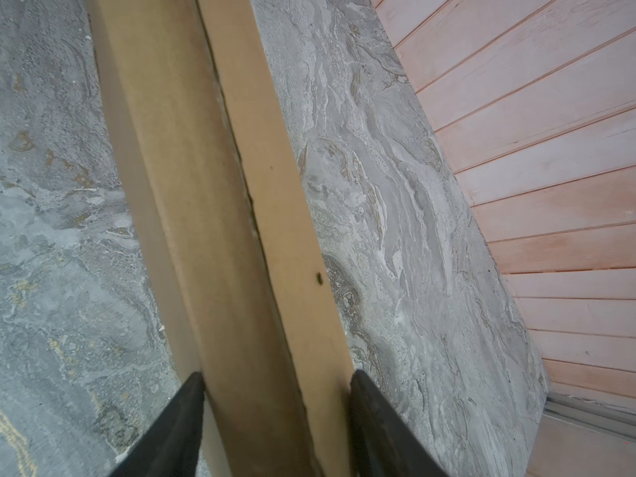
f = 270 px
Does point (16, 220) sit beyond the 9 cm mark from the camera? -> yes
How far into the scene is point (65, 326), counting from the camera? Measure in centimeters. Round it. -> 17
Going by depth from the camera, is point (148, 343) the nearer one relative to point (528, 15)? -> yes
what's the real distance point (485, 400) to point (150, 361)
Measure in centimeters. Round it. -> 49
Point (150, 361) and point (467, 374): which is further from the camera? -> point (467, 374)
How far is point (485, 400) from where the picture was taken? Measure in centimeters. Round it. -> 47
